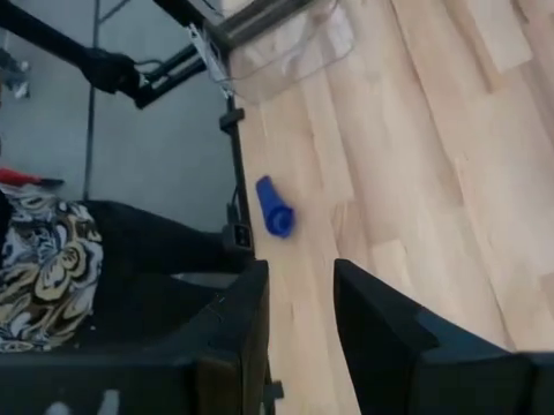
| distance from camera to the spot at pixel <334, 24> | 67.3 cm |
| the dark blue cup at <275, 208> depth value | 62.2 cm |
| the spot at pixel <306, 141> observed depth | 64.9 cm |
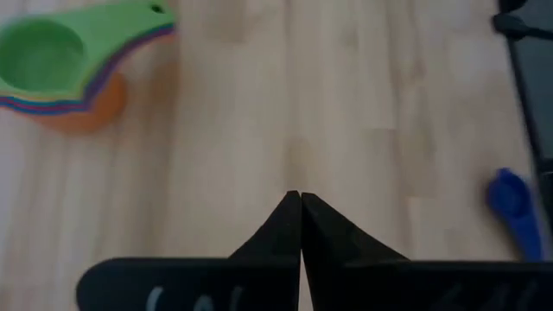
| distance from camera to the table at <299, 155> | 29.2 cm |
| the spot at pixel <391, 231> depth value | 29.7 cm |
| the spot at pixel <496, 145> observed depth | 36.2 cm |
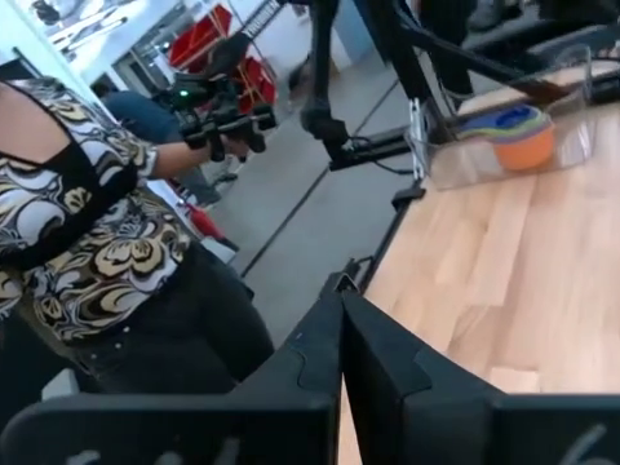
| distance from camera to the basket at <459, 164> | 68.5 cm |
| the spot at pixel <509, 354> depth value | 41.8 cm |
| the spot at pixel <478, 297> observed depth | 49.3 cm |
